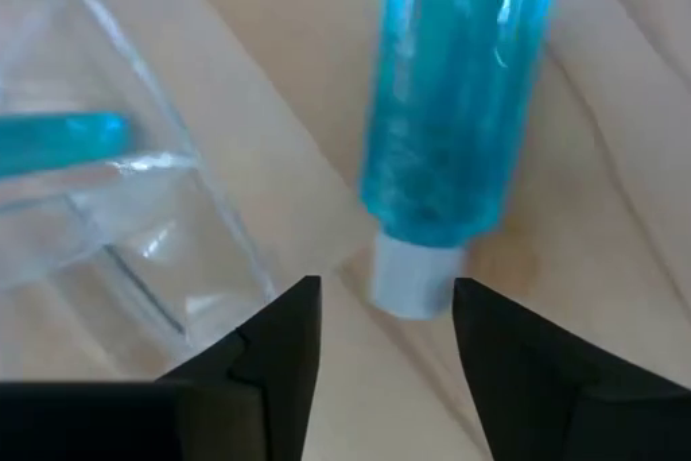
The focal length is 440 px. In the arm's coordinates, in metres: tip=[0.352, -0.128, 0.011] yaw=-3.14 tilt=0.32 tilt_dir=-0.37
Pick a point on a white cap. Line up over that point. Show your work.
White cap: pixel (412, 275)
Spot straight below the gripper: (392, 286)
Offset right in the picture ≈ 0.005 m
Offset up in the picture ≈ 0.003 m
Picture right, in the arm's axes = (cos(yaw), sin(yaw)) = (cos(-3.14), sin(-3.14)) = (-1.000, -0.002)
Picture up, in the arm's axes = (-sin(yaw), cos(yaw)) = (0.002, -1.000)
Move = offset right * picture right + offset up * picture up = 0.005 * (-1.000, -0.002) + 0.003 * (0.002, -1.000) = (-0.005, -0.003) m
Target = tip + move = (0.352, -0.128) + (-0.005, -0.003) = (0.347, -0.131) m
Length of the move = sqrt((-0.005)^2 + (-0.003)^2) = 0.006 m
Lined up to begin with (within 0.02 m)? 0.006 < 0.02, so yes
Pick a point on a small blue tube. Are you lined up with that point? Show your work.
Small blue tube: pixel (455, 97)
Spot straight below the gripper: (392, 286)
Offset right in the picture ≈ 0.013 m
Offset up in the picture ≈ 0.047 m
Picture right, in the arm's axes = (cos(yaw), sin(yaw)) = (cos(-3.14), sin(-3.14)) = (-1.000, -0.002)
Picture up, in the arm's axes = (-sin(yaw), cos(yaw)) = (0.002, -1.000)
Move = offset right * picture right + offset up * picture up = 0.013 * (-1.000, -0.002) + 0.047 * (0.002, -1.000) = (-0.013, -0.047) m
Target = tip + move = (0.352, -0.128) + (-0.013, -0.047) = (0.339, -0.175) m
Length of the move = sqrt((-0.013)^2 + (-0.047)^2) = 0.049 m
Lined up (within 0.02 m)? 0.049 >= 0.02, so no
